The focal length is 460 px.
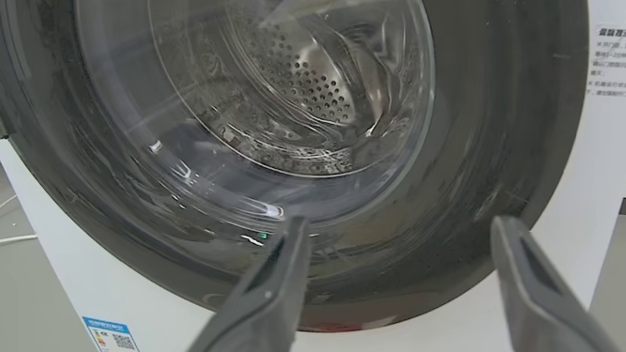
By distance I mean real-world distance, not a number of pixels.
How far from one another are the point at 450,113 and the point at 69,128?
34.4 cm

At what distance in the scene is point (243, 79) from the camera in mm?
451

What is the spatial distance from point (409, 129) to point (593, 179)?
0.152m

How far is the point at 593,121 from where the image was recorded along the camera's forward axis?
1.021 feet

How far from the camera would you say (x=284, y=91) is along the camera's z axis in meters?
0.445

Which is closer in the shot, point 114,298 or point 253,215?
point 253,215

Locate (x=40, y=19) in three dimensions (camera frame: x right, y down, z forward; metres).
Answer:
(-0.219, -0.127, 0.417)

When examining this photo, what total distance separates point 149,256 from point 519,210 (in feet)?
1.195

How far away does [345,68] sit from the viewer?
0.411 meters

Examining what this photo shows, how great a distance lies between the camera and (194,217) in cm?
47.0

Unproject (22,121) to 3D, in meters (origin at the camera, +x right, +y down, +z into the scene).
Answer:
(-0.257, -0.048, 0.457)

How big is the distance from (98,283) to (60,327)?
1.157 feet

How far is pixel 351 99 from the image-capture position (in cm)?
42.7

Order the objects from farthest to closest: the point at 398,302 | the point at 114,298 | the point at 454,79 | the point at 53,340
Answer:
the point at 53,340, the point at 114,298, the point at 398,302, the point at 454,79

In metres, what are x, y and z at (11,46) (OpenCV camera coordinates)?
(-0.248, -0.107, 0.427)

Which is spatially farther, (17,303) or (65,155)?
(17,303)

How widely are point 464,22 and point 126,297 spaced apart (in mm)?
515

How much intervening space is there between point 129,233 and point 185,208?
65 mm

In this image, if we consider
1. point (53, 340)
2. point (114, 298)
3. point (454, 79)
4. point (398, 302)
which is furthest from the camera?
point (53, 340)

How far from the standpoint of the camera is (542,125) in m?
0.278

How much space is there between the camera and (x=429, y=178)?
35.1 centimetres

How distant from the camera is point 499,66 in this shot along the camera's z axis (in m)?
0.279

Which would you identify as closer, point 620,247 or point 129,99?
point 129,99
